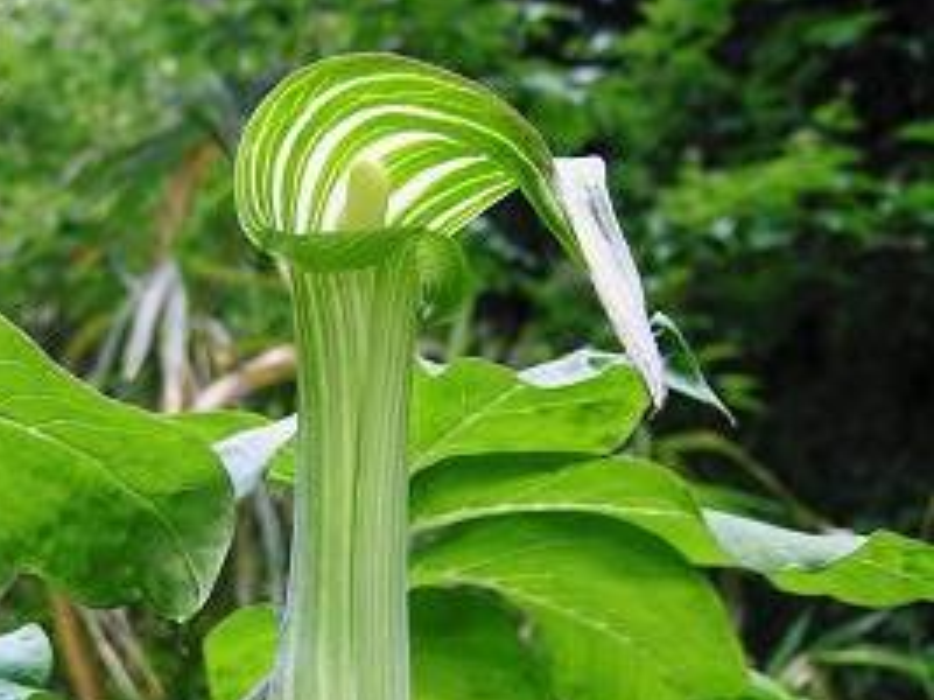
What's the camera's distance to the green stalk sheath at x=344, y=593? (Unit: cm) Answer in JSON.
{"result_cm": 40.1}

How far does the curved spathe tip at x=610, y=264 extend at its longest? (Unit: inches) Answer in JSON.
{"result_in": 1.3}

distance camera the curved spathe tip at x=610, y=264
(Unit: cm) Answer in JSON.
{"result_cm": 35.8}

